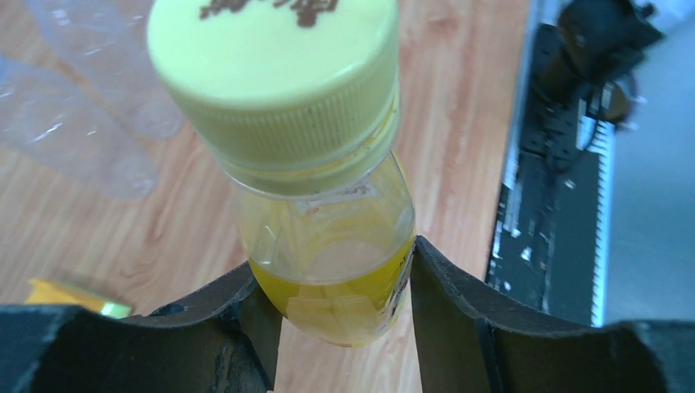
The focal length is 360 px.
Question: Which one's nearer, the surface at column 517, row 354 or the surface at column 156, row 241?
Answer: The surface at column 517, row 354.

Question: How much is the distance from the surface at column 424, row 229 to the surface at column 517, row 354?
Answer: 352 mm.

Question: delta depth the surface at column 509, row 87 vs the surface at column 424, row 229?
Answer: 61 mm.

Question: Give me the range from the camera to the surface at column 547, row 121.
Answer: 444 mm.

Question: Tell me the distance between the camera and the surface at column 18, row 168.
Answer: 396 mm.

